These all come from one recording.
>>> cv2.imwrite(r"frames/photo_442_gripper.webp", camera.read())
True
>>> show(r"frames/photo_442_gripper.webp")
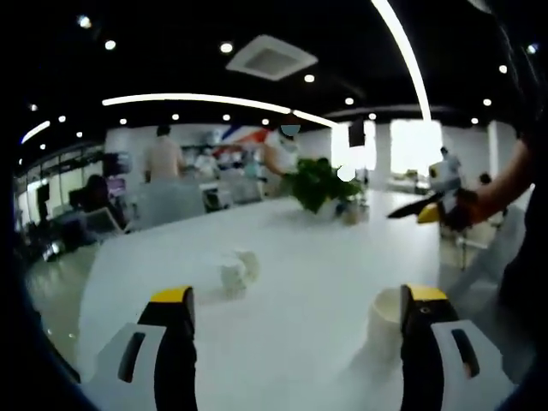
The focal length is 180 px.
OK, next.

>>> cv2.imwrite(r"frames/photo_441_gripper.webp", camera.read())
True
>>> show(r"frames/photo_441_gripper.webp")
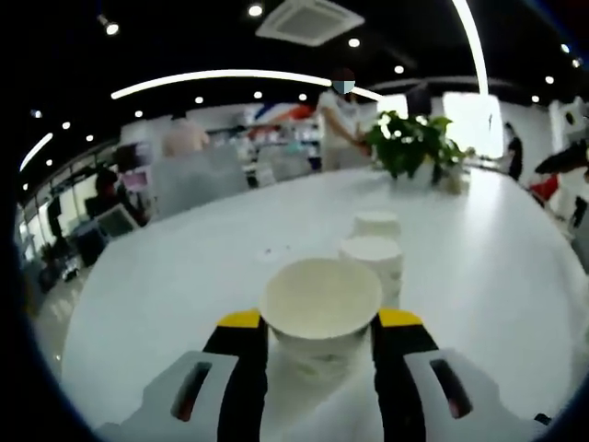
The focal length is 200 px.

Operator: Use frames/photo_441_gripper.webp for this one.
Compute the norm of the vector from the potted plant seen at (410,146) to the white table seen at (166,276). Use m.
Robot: Around 0.73 m
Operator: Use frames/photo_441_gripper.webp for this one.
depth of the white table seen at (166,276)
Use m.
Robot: Around 0.27 m
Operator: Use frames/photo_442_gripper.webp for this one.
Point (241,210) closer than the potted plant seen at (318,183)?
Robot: No
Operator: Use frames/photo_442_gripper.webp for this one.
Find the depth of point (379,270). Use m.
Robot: Around 0.45 m
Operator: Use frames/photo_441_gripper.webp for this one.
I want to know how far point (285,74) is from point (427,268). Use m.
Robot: Around 4.10 m
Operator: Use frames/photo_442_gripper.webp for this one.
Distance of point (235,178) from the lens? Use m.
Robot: Around 2.67 m
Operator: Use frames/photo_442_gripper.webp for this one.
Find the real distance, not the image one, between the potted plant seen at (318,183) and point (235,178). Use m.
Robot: Around 2.17 m
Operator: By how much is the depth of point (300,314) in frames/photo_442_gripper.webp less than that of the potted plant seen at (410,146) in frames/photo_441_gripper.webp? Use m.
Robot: 0.22 m
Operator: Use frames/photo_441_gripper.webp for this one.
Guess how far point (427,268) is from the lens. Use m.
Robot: Around 0.24 m
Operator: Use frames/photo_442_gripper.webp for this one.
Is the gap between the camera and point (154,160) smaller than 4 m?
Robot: Yes
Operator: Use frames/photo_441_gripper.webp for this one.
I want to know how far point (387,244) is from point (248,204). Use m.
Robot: Around 0.60 m
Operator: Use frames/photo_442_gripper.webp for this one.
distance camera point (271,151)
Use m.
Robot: Around 1.68 m
